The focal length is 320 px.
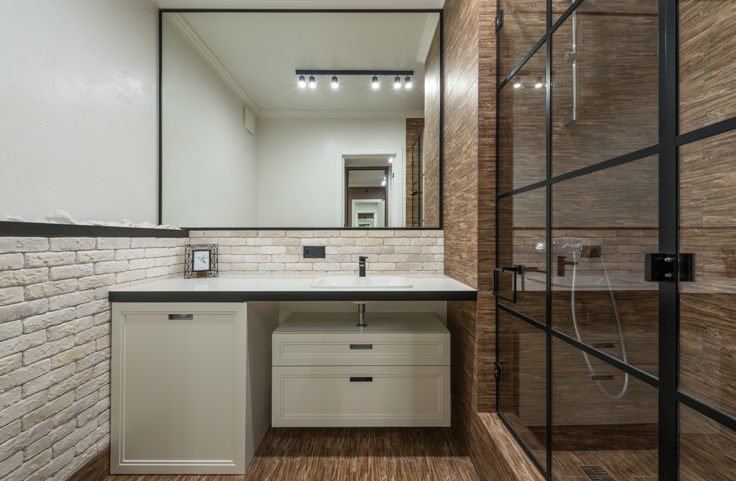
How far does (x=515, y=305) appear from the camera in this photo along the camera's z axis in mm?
1220

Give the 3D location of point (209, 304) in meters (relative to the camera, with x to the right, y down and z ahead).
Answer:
(-0.71, 0.28, 1.41)

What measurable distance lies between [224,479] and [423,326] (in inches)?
44.9

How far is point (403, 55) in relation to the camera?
206cm

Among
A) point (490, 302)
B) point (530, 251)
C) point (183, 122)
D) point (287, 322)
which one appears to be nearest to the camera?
point (530, 251)

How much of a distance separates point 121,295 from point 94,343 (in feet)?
0.70

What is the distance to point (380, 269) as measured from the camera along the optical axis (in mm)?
2094

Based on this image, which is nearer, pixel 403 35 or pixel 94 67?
pixel 94 67

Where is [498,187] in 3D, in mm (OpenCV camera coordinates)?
(565, -227, 1372)

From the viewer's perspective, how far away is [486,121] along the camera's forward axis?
1.37 m

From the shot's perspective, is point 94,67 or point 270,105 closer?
point 94,67

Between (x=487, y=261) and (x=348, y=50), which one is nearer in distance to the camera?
(x=487, y=261)

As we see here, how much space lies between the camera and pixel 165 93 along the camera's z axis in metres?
2.07

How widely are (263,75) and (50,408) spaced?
78.5 inches

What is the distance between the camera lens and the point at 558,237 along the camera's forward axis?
0.97 metres

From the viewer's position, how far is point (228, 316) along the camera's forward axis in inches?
56.1

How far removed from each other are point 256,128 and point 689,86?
2.07 metres

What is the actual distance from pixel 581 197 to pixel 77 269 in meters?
1.82

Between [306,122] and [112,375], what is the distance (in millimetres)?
1709

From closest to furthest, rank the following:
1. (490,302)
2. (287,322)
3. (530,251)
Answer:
(530,251), (490,302), (287,322)

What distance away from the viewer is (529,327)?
1136 mm

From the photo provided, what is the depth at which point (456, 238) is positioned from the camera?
5.82ft

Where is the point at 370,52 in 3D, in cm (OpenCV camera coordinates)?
(2, -122, 205)
